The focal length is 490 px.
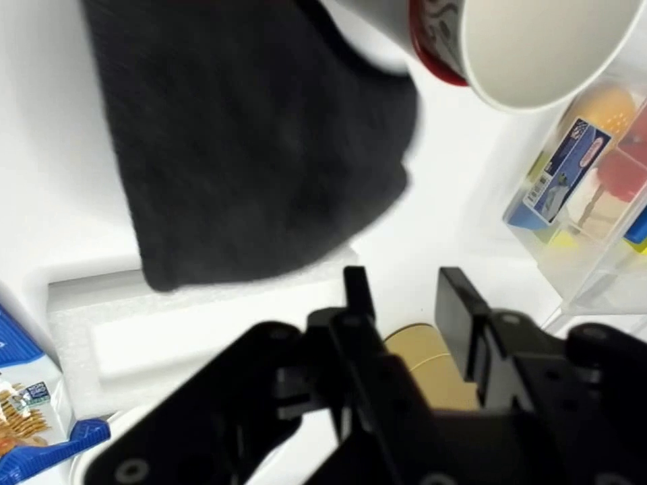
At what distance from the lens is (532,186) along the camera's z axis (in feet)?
1.56

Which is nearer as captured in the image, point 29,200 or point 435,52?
point 435,52

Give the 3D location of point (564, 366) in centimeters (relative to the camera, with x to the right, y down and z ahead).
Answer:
(4.9, 2.5, 10.2)

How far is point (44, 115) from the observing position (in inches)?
10.67

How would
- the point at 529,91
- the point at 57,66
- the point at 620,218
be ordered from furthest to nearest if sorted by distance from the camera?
1. the point at 620,218
2. the point at 57,66
3. the point at 529,91

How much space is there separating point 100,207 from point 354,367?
270 millimetres

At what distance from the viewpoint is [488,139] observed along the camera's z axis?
438 millimetres

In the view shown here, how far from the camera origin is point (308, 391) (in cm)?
12.0

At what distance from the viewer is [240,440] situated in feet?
0.33

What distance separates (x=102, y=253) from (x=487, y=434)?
1.014 ft

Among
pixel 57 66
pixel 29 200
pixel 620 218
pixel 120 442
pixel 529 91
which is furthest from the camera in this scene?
pixel 620 218

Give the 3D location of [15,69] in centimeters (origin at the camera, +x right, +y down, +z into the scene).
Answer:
(-15.9, -9.0, 25.2)

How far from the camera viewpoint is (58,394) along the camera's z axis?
375mm

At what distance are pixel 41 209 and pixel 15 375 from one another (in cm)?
12.9

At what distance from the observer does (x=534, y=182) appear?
472 mm

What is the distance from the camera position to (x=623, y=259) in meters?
0.50

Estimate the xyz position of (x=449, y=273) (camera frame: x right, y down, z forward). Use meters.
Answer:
(0.041, 0.010, 0.164)

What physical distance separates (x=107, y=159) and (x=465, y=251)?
364mm

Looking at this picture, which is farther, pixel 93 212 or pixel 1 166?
pixel 93 212

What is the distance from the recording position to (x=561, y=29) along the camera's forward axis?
187 mm

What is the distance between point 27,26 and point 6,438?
29.6 centimetres

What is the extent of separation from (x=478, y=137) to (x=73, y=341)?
14.25 inches

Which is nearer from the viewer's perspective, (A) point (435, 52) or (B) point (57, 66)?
(A) point (435, 52)
